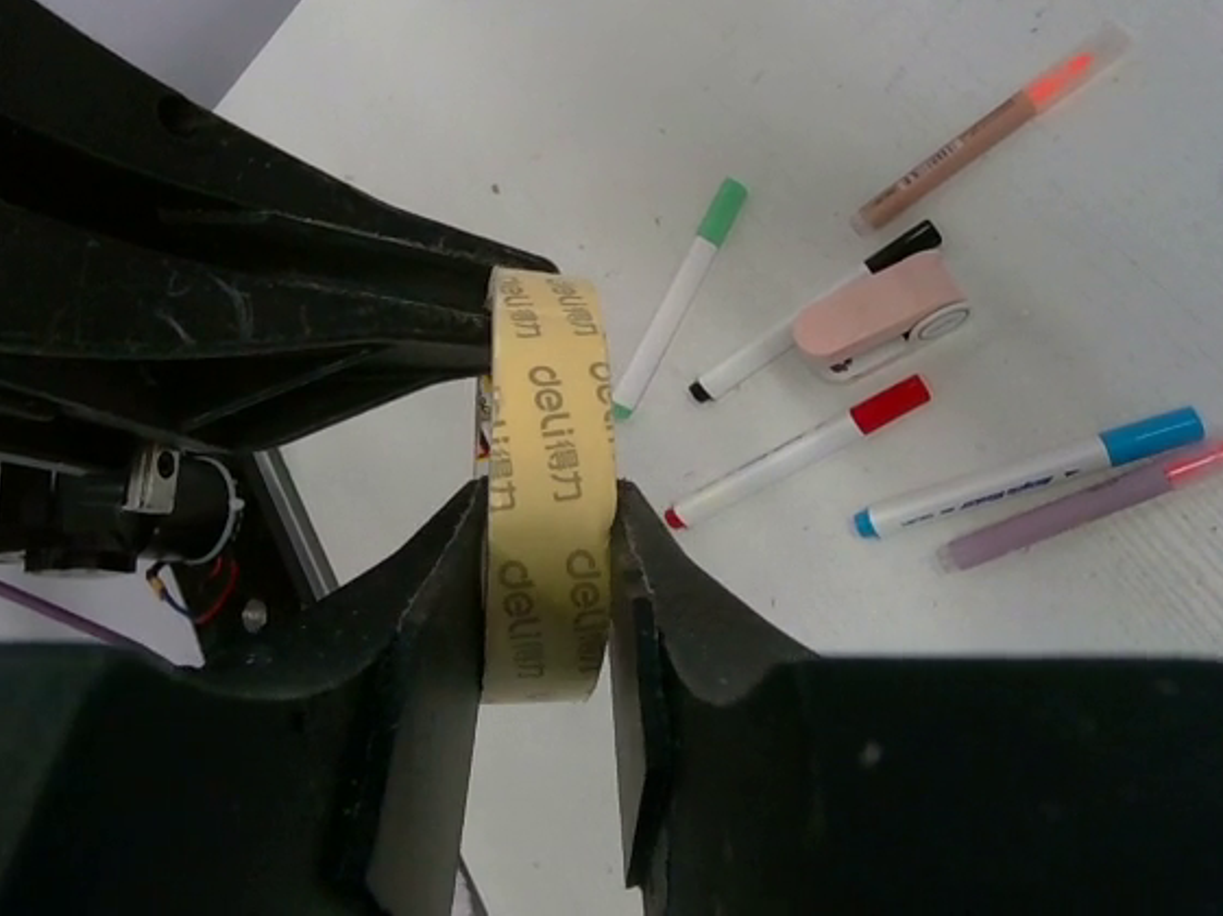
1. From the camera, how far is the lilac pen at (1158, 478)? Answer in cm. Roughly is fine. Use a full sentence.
The range from the camera to the lilac pen at (1158, 478) is 29 centimetres.
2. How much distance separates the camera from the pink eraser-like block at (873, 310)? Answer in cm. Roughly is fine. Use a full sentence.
From where the picture was taken, the pink eraser-like block at (873, 310) is about 32 centimetres away.
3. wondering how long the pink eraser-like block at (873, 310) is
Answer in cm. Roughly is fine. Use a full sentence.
The estimate for the length of the pink eraser-like block at (873, 310) is 6 centimetres.
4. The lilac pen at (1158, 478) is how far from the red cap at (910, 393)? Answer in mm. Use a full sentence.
In the real scene, the red cap at (910, 393) and the lilac pen at (1158, 478) are separated by 89 millimetres, point to point.
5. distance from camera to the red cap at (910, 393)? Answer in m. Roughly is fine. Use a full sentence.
Relative to the camera, the red cap at (910, 393) sits at a depth of 0.34 metres.
